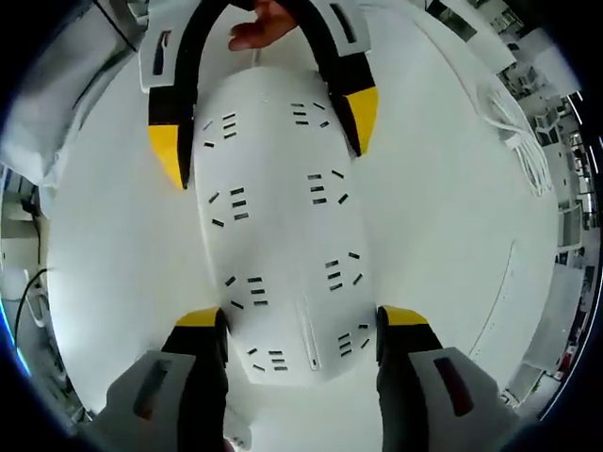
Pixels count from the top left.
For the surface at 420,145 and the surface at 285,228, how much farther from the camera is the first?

Approx. 4.1 cm

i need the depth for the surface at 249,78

Approx. 9.4 cm

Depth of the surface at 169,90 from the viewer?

Approx. 6.8 cm

